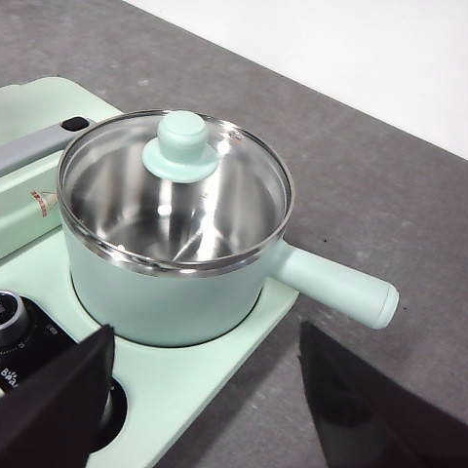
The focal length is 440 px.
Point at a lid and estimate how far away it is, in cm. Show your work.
Pixel: (152, 168)
Opposite edges: (59, 189), (292, 197)
Apparent size = √((292 − 59)² + (197 − 189)²) = 233 px
True size ≈ 15.2 cm
Distance = focal length × true size ÷ apparent size = 440 × 15.2 ÷ 233 = 28.7 cm
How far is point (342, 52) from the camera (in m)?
0.670
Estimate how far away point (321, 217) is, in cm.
50.3
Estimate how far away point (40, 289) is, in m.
0.327
